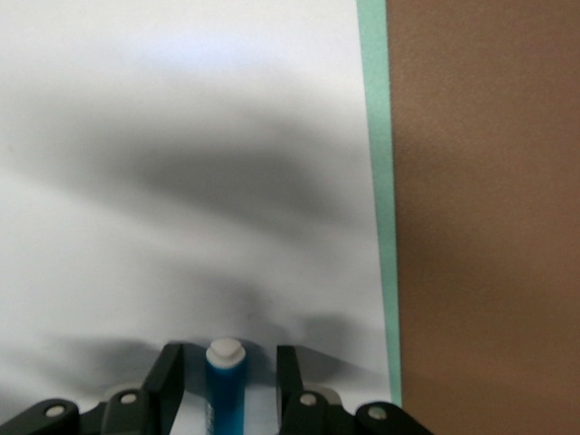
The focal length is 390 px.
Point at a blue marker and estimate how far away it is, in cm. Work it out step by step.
Location: (225, 356)
Endpoints: (207, 403), (243, 403)
Span in the image = 243 - 207 = 36 px
Physical span ≈ 1.5 cm
Distance from the camera = focal length × physical span / span in the image = 390 × 1.5 / 36 = 16.2 cm
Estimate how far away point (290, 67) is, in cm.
13.1
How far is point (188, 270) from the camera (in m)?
0.150
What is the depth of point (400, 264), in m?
0.152
